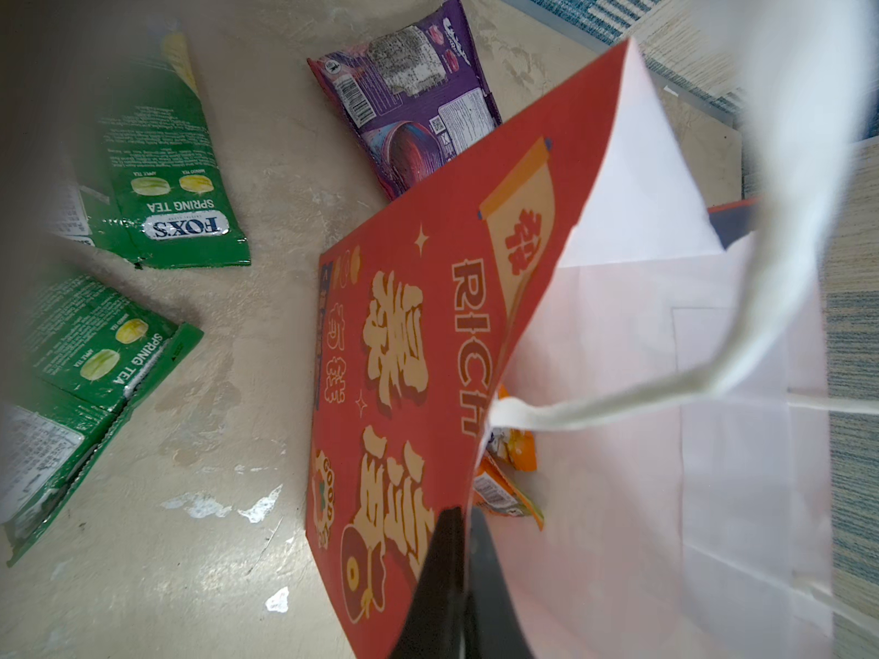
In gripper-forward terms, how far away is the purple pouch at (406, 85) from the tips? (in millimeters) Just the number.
298
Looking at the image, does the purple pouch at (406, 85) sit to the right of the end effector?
no
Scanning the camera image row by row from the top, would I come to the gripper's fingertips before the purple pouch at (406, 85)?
no
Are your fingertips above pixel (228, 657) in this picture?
yes
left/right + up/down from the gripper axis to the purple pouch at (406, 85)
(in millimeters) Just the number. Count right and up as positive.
-42, 112
